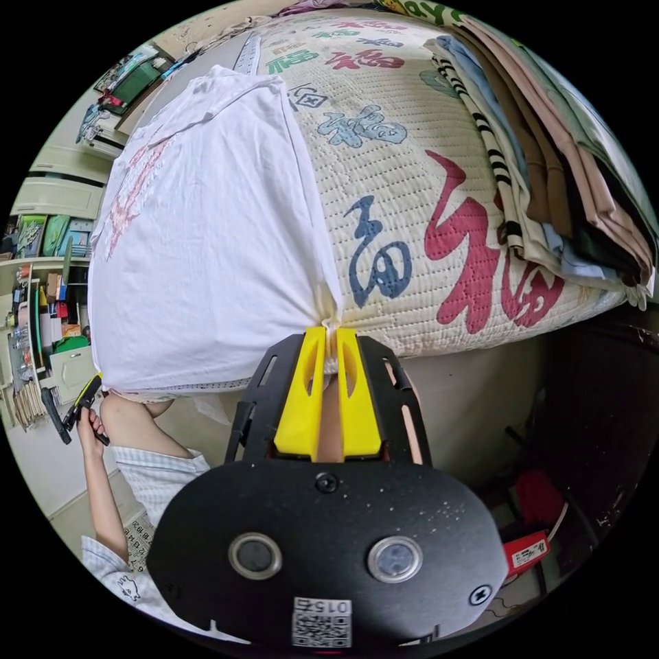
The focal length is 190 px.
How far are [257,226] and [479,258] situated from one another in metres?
0.237

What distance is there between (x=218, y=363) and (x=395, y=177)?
0.290 metres

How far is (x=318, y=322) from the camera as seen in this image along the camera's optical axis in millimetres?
196

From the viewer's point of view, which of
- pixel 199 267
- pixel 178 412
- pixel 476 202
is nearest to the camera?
pixel 476 202

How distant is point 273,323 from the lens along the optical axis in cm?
19.7

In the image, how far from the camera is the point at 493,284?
159mm

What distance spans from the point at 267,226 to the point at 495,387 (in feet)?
3.639

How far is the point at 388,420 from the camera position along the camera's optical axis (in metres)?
0.067

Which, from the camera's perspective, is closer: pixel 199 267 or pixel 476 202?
pixel 476 202

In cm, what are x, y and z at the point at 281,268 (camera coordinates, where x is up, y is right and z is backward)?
(7.0, -5.2, -18.7)

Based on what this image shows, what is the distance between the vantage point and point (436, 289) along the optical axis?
16.9 cm

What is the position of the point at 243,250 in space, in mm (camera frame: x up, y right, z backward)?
(94, -97, -186)

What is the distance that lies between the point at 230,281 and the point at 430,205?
0.727 ft

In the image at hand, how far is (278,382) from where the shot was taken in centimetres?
8.2

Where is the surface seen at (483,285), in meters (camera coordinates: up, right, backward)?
(0.054, 0.158, -0.161)

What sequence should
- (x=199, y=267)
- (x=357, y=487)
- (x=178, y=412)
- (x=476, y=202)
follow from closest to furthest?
(x=357, y=487)
(x=476, y=202)
(x=199, y=267)
(x=178, y=412)

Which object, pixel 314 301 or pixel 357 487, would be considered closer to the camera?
pixel 357 487

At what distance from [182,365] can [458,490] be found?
11.93 inches

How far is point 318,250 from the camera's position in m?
0.167

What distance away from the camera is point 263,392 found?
77 millimetres

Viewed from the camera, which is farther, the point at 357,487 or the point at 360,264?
the point at 360,264

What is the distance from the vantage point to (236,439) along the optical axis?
0.201ft
